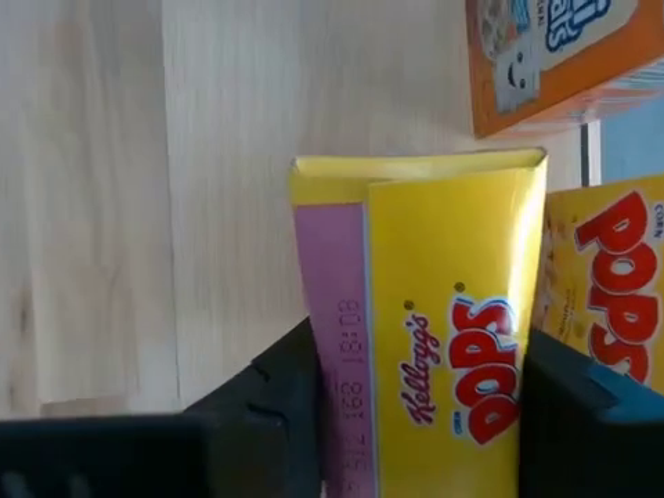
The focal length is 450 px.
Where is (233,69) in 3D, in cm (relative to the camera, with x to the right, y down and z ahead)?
(-4.0, -7.4, 19.0)

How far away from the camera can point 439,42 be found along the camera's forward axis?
0.203m

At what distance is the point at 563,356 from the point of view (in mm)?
74

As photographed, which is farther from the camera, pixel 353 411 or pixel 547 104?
pixel 547 104

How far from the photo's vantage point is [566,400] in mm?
65

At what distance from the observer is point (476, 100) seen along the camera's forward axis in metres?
0.201

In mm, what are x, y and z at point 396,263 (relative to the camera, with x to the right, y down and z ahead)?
(10, 2, 70)

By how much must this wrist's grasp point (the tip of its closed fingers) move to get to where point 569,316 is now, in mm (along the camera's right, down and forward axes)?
(69, 6, 53)

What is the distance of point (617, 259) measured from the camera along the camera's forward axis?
0.462 ft

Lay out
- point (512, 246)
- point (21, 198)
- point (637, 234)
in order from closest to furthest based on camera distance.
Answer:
point (512, 246) < point (637, 234) < point (21, 198)

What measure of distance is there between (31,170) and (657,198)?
10.19 inches

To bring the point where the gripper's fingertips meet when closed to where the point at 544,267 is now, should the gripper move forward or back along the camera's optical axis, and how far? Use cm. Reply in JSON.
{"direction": "forward", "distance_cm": 7.1}

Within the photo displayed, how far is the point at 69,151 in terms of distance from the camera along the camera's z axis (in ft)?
0.736

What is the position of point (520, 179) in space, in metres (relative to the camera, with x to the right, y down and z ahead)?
(0.029, -0.011, 0.066)

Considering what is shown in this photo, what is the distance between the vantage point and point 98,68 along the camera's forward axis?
0.225m

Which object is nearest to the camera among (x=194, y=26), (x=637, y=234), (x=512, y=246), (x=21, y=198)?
(x=512, y=246)

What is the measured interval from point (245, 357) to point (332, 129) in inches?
4.17

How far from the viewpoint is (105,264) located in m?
0.229

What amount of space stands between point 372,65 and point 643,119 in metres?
1.409

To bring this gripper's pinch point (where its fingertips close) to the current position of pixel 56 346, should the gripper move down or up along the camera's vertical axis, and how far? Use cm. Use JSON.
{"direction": "down", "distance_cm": 2.8}

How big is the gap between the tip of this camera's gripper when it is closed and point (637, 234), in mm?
84

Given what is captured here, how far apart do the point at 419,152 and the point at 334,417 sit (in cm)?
15.3

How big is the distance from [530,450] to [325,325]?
45 mm

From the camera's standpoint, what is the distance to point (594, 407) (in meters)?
0.058

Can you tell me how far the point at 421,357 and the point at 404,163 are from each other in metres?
0.031

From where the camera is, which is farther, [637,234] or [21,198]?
[21,198]

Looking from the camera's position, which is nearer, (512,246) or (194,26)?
(512,246)
